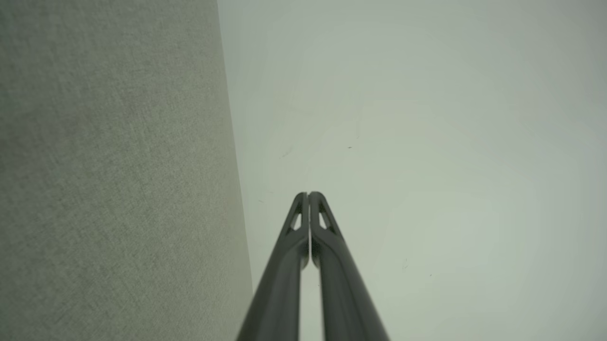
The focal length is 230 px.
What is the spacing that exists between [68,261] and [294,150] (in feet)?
1.609

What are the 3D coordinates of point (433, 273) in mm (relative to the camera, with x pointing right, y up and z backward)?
(387, -322, -666)

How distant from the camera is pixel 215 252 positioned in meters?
0.294

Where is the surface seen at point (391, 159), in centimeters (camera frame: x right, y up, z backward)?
(21.9, 0.8, -56.4)

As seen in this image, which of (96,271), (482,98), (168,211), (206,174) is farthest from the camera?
(482,98)

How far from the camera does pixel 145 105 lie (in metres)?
0.161

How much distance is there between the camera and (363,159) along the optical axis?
0.582 m

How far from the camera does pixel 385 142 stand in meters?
0.551

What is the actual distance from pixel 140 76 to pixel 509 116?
64.2 centimetres

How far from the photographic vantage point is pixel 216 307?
307 millimetres

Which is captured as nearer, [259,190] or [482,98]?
[482,98]

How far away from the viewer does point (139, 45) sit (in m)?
0.154

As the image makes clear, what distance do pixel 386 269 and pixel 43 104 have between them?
2.511 feet

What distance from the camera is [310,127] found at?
1.821 feet

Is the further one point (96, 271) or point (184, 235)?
point (184, 235)

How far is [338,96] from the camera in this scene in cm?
51.8

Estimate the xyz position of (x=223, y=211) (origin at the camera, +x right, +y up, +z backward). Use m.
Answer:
(-0.106, -0.068, -0.321)

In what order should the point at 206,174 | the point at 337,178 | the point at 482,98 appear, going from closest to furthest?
the point at 206,174
the point at 482,98
the point at 337,178

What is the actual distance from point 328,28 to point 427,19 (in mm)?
187

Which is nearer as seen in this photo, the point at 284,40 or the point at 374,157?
the point at 284,40

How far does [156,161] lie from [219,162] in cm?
12.5

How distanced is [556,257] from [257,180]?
0.869m

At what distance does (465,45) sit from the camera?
43.0cm
